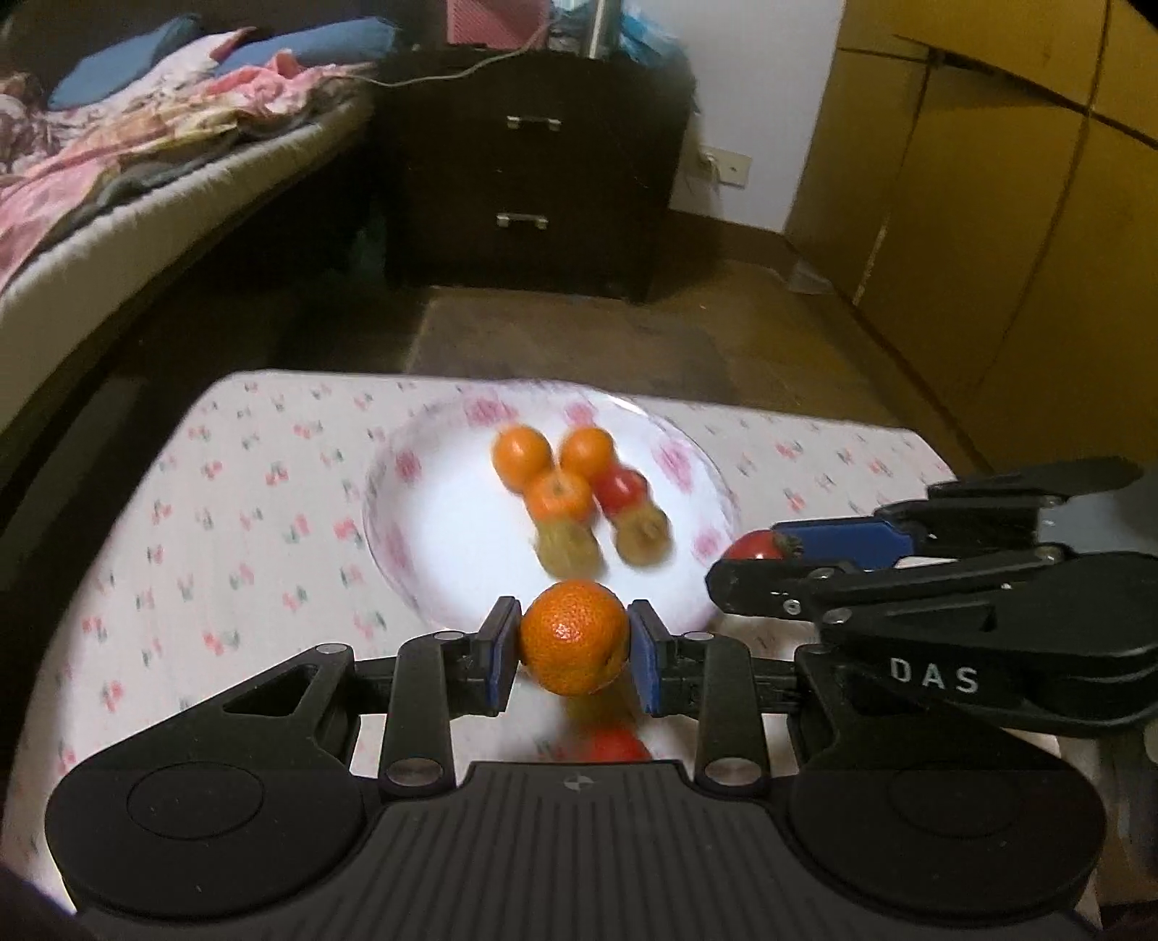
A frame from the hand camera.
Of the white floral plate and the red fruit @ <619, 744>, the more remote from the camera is the white floral plate.
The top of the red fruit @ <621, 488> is 4 centimetres above the table.
